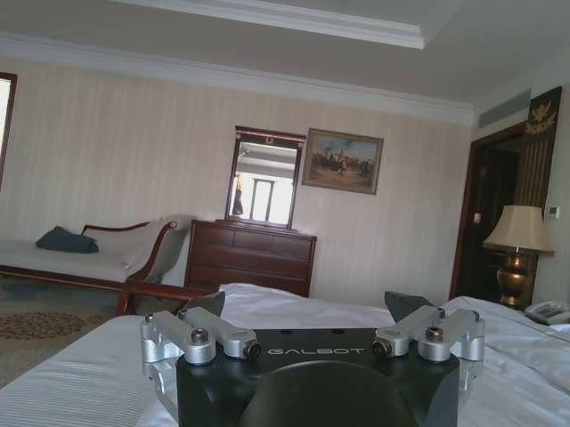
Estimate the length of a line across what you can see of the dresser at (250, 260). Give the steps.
Real size ≈ 109.9 cm
Opposite edges: (188, 252), (310, 269)
Size in the image = √((310 - 188)² + (269 - 252)²) = 123 px
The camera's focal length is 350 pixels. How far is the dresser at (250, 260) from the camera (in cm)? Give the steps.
Depth = focal length × real size / size in the image = 350 × 109.9 / 123 = 312.7 cm
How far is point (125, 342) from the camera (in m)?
1.298
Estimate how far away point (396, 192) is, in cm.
362.1
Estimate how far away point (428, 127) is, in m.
3.631
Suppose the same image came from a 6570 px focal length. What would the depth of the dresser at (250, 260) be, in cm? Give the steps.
Depth = focal length × real size / size in the image = 6570 × 109.9 / 123 = 5870.3 cm
